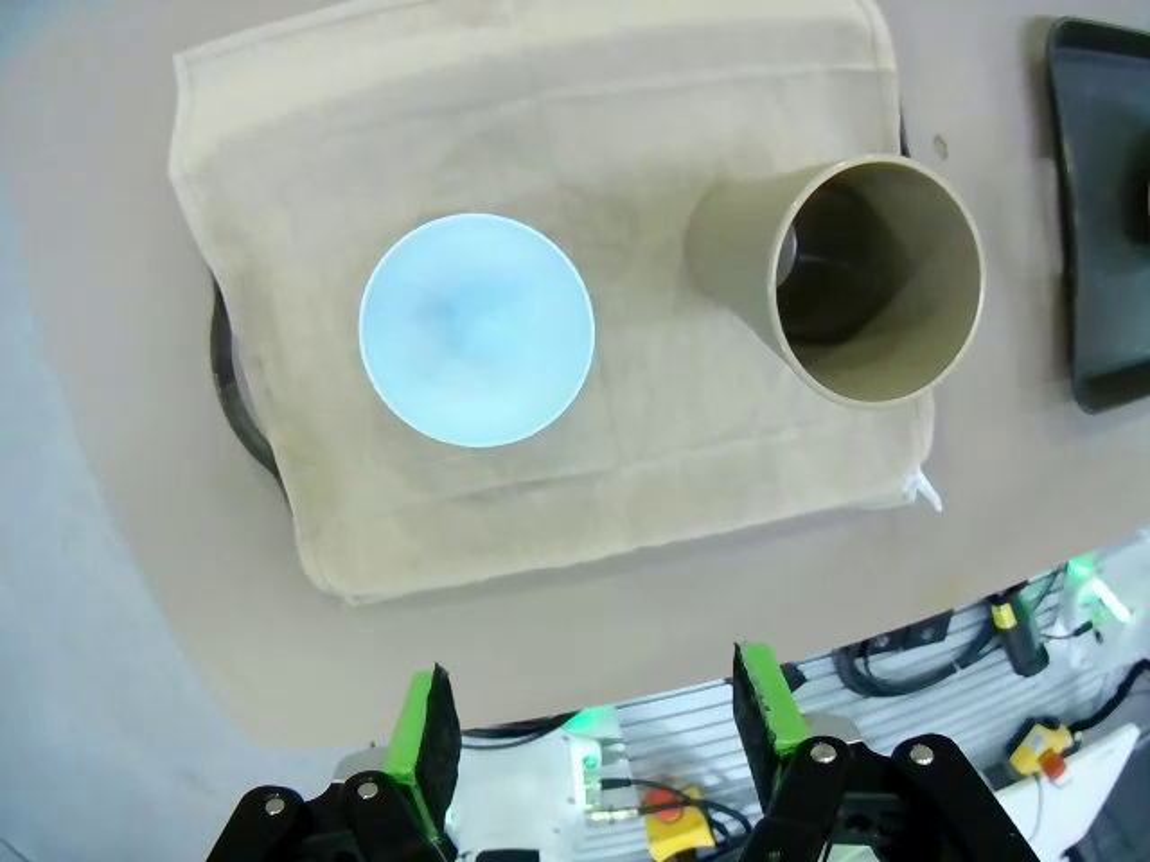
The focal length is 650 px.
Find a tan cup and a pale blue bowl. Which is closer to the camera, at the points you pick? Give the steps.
Tan cup: pixel (849, 261), depth ~ 29.5 cm
Pale blue bowl: pixel (477, 322), depth ~ 33.4 cm
Compare the depths: 29.5 < 33.4
Closer: tan cup
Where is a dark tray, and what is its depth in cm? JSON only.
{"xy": [1107, 358], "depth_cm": 38.3}
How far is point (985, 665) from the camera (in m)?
0.691
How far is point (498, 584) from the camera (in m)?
0.425
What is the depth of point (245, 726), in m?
0.471
